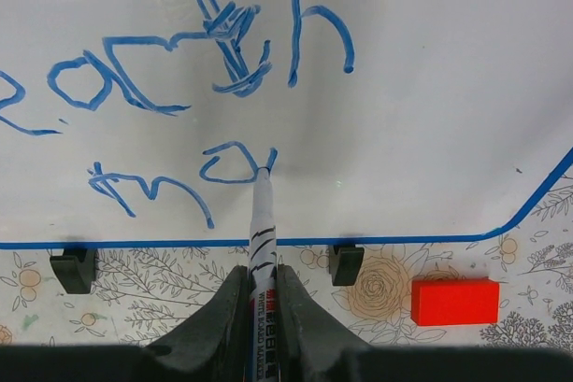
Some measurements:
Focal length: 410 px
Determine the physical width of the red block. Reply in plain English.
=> roughly 2.7cm
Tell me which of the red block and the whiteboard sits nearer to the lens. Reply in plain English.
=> The whiteboard is the nearer one.
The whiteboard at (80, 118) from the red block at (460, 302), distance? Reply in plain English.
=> About 22.7cm, straight-line.
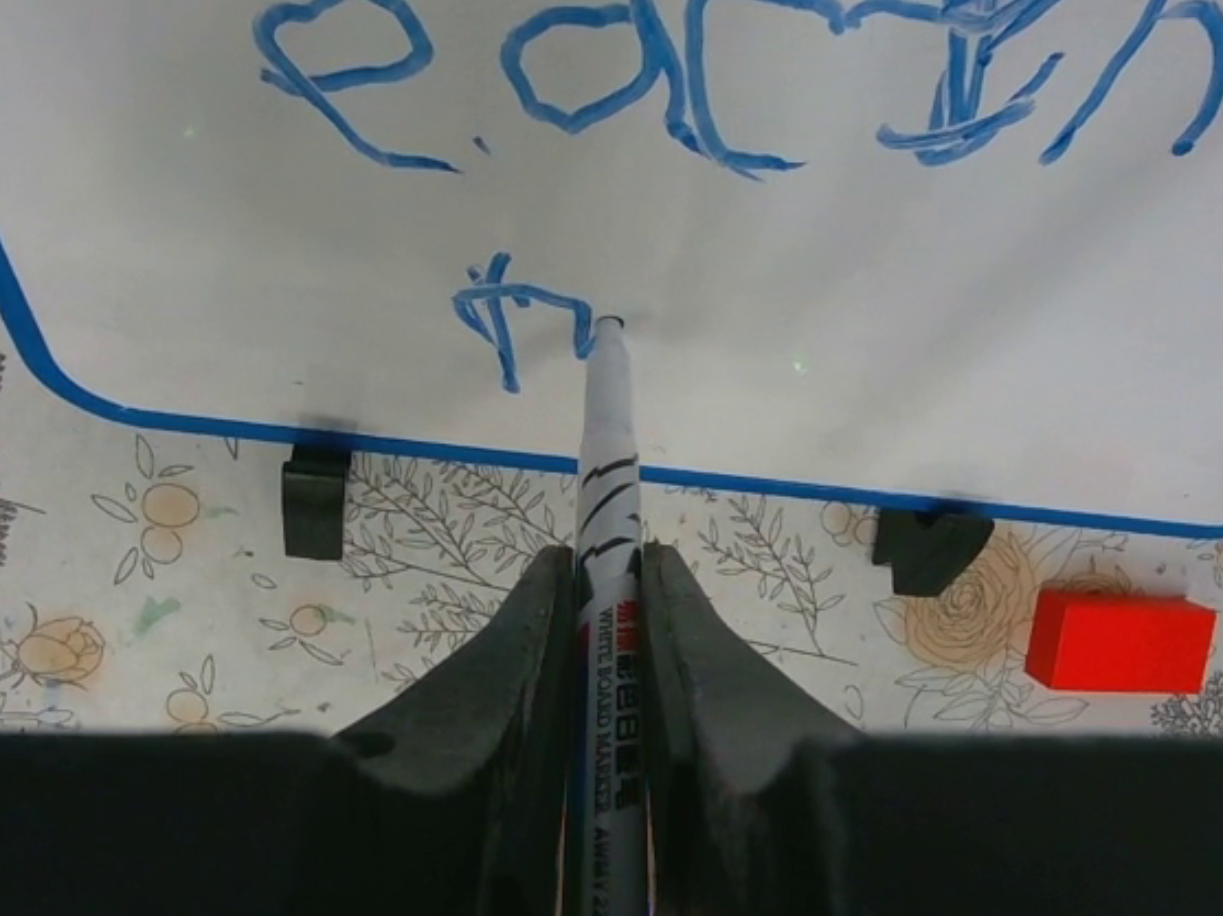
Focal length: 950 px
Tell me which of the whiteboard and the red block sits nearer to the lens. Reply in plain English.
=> The whiteboard is the nearer one.
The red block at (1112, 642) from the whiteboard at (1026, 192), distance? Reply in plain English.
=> About 16.5cm, straight-line.
